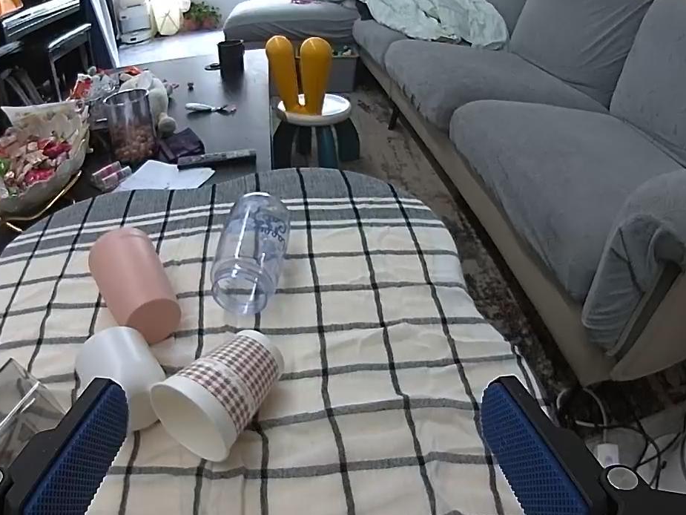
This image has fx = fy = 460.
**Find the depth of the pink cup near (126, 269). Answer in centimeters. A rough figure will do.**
Around 40 centimeters.

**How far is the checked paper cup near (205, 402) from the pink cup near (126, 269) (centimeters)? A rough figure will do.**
Around 17 centimeters.

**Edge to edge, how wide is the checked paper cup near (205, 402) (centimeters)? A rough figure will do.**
Around 6 centimeters.

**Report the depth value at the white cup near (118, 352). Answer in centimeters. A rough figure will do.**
Around 32 centimeters.

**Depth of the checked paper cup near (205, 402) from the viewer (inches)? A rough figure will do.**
Around 11 inches.

